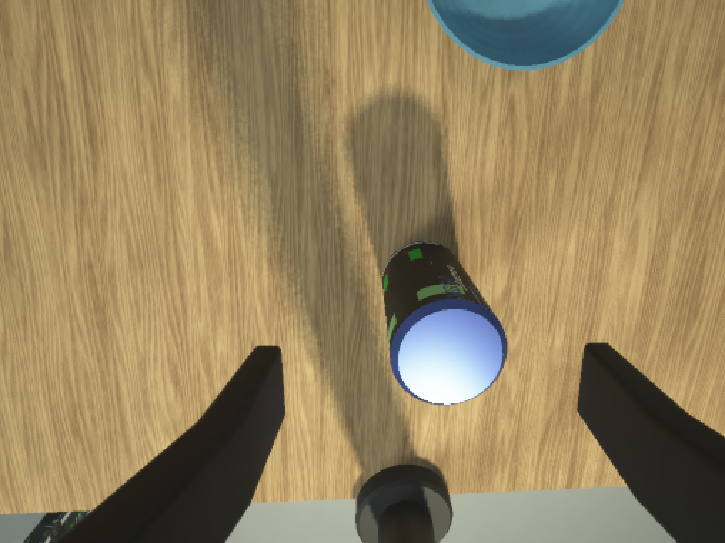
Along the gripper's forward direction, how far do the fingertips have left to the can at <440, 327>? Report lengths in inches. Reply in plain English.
The axial distance from the jaws to the can at <440, 327> is 4.4 in.
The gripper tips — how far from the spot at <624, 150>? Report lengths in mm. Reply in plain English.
From the end effector fingertips to the spot at <624, 150> it is 303 mm.
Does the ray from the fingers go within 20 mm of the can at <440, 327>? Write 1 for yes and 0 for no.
0
